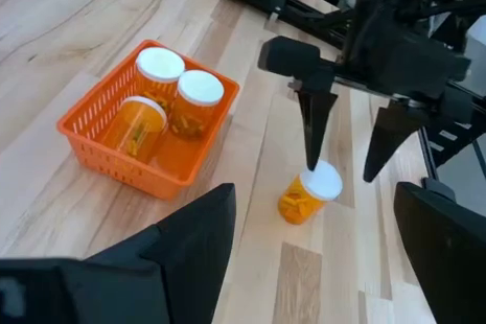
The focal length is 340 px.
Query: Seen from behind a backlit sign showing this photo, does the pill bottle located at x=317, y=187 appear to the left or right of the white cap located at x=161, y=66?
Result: left
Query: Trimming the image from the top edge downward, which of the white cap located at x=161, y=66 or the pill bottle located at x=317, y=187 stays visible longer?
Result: the pill bottle
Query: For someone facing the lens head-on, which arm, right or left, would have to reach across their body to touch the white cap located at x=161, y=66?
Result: left
